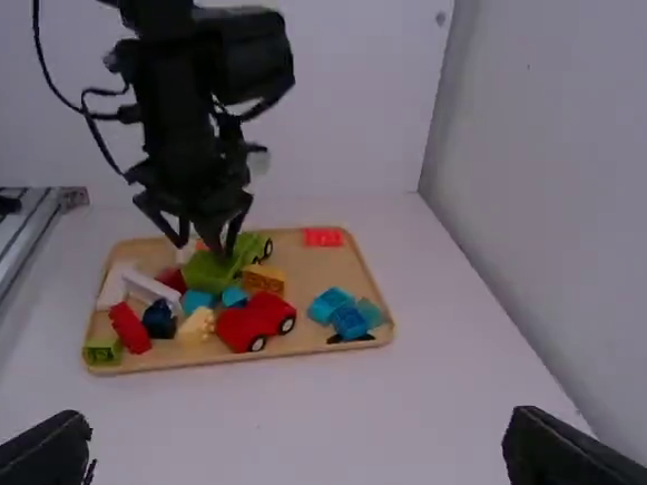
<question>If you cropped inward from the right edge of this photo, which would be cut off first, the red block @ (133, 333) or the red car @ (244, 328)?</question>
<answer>The red car</answer>
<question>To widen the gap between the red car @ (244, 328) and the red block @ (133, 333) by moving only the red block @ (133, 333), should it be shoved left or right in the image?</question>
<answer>Left</answer>
